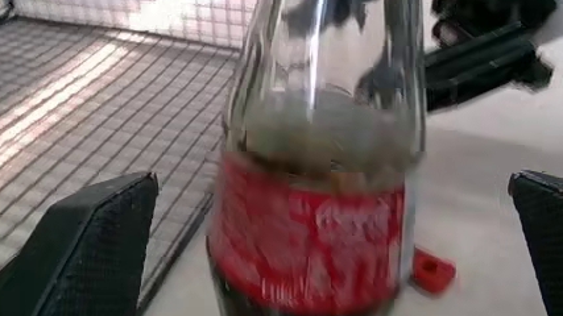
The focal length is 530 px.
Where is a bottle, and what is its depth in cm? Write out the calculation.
Position in the image: (310, 246)
Edge pixels: (226, 134), (421, 153)
Span in pixels = sqrt((421 - 226)**2 + (153 - 134)**2) = 196 px
Physical span ~ 4.7 cm
Distance from the camera = focal length * physical span / span in pixels = 530 * 4.7 / 196 = 12.7 cm
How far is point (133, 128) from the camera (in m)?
0.327
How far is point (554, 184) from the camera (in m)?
0.088
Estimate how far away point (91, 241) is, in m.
0.072
